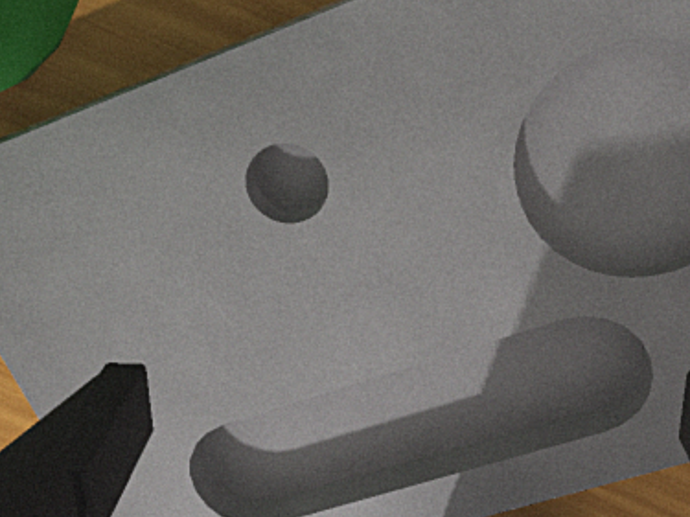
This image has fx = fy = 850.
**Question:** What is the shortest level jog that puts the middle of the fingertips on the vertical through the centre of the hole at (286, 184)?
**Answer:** 32 millimeters

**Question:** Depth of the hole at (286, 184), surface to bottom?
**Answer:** 6 millimeters

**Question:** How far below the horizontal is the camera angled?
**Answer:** 65°

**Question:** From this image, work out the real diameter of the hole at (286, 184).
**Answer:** 14 millimeters

